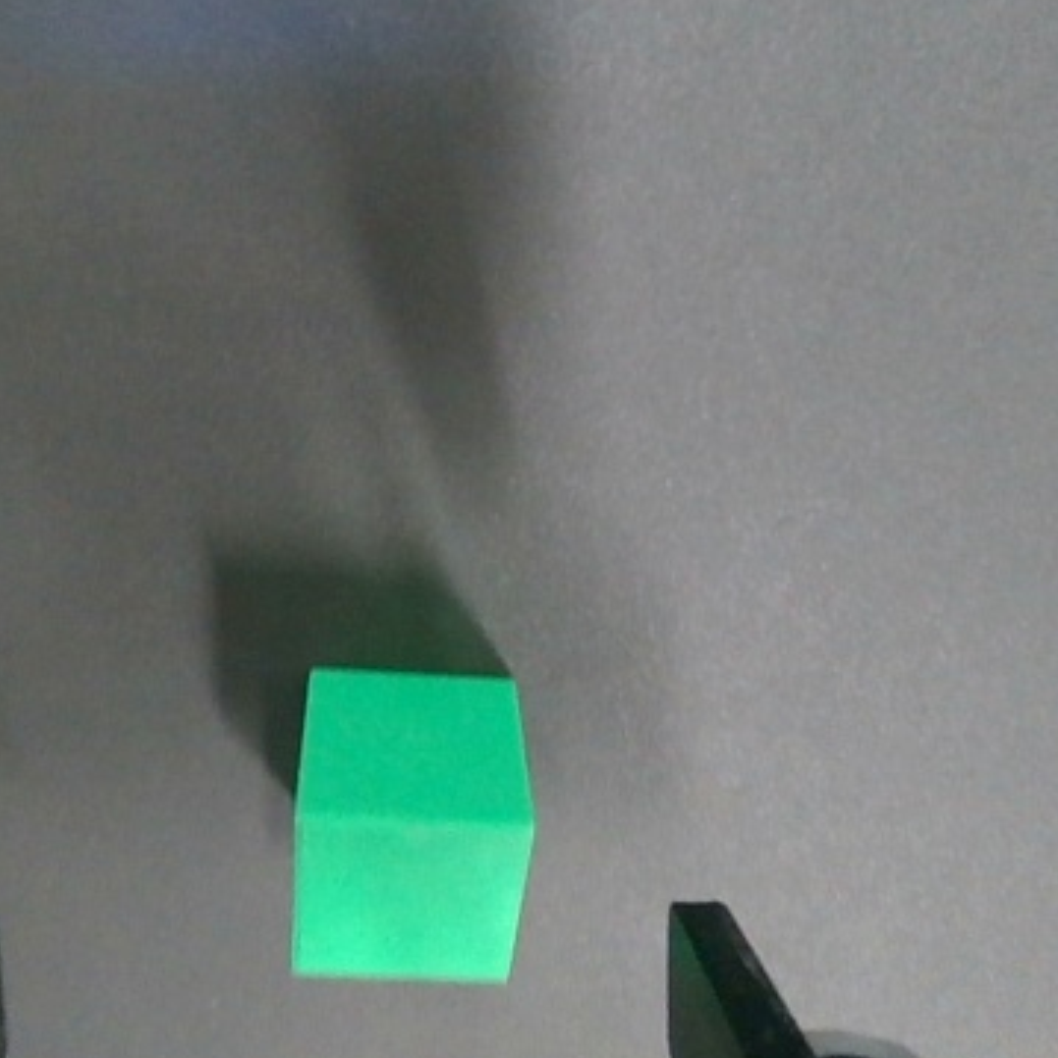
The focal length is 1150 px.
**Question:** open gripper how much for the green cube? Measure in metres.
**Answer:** 0.034

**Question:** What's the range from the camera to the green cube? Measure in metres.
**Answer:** 0.173

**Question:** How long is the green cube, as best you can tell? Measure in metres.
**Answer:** 0.048

